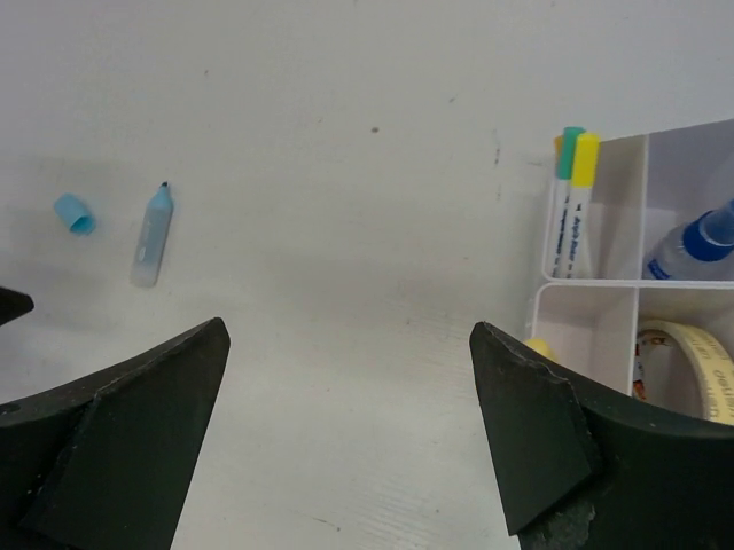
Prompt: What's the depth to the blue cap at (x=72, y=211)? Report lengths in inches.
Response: 17.2 inches.

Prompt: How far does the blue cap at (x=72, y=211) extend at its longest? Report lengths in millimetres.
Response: 46 millimetres.

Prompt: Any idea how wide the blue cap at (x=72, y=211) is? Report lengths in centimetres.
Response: 2.6 centimetres.

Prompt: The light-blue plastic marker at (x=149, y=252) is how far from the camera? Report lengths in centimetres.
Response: 41.1 centimetres.

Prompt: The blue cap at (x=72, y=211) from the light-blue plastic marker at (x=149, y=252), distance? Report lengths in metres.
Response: 0.103 metres.

